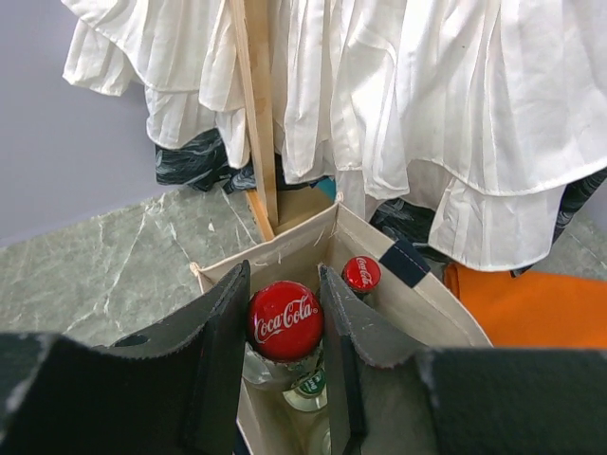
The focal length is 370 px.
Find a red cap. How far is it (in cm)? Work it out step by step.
Pixel: (285, 322)
Endpoints: (285, 281), (285, 361)
Apparent size = 361 − 281 = 80 px
True size ≈ 2.6 cm
Distance from the camera = focal length × true size ÷ apparent size = 370 × 2.6 ÷ 80 = 12.0 cm
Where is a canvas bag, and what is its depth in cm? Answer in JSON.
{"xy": [412, 299], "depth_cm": 33.4}
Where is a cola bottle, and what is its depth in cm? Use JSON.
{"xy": [283, 350], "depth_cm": 12.0}
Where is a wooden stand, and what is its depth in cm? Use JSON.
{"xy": [285, 206], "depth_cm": 60.9}
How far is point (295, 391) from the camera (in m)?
0.36
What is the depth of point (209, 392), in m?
0.07
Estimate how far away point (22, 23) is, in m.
0.35
